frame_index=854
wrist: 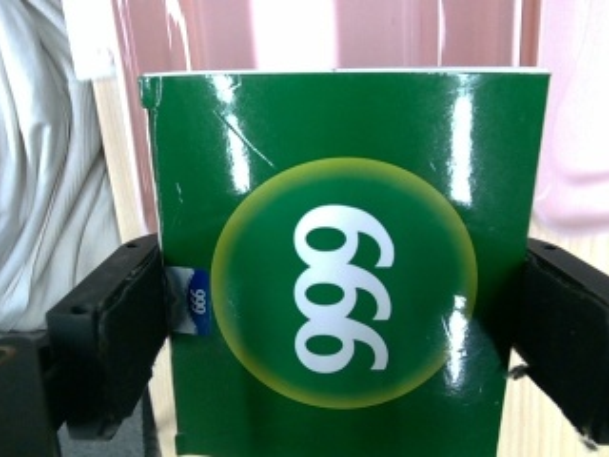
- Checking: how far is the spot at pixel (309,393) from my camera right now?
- 8.7 centimetres
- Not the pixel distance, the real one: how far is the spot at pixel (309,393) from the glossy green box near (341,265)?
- 2.9 centimetres
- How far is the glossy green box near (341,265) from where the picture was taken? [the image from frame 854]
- 8.0 centimetres
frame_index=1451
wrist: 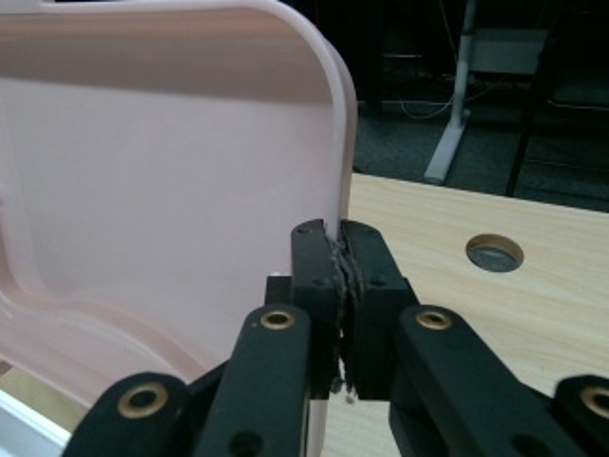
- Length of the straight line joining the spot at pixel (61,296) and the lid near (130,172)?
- 8.8 centimetres
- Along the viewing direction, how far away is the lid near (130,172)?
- 17.6 centimetres
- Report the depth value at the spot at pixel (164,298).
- 18.4 centimetres
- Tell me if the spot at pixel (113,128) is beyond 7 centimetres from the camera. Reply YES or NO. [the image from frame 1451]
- YES
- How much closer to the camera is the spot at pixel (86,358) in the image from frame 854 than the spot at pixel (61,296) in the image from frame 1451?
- 15.0 centimetres
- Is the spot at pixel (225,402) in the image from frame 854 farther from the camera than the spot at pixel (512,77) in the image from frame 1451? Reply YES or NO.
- NO
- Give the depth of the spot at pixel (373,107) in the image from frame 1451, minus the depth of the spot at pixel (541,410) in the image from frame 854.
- 131.8 centimetres
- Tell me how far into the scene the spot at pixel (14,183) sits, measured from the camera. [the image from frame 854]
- 32.6 centimetres
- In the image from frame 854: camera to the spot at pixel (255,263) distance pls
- 8.1 centimetres
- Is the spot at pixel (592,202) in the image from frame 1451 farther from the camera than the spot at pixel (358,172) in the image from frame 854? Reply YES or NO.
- YES
